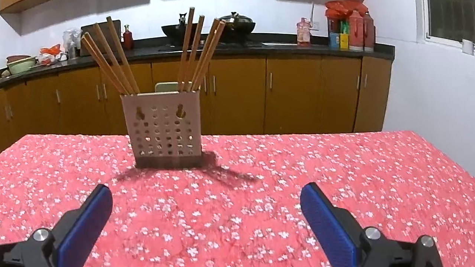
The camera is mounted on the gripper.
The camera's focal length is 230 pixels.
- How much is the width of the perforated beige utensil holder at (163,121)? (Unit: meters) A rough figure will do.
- It's about 0.13 m across.
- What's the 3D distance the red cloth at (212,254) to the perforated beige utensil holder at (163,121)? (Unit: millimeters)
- They're about 228 mm apart.
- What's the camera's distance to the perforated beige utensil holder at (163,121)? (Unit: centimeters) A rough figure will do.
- Maybe 38 cm.
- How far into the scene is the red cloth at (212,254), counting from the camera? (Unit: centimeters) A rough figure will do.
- 24 cm, roughly.
